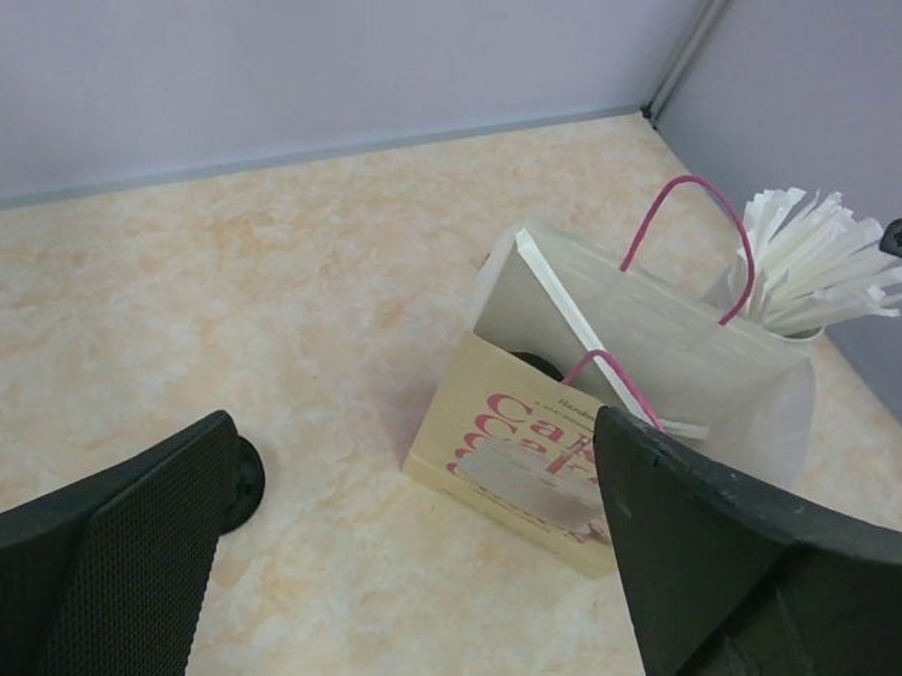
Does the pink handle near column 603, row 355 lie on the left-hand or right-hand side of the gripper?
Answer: right
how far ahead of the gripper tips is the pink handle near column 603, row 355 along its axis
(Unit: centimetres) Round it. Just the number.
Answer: 19
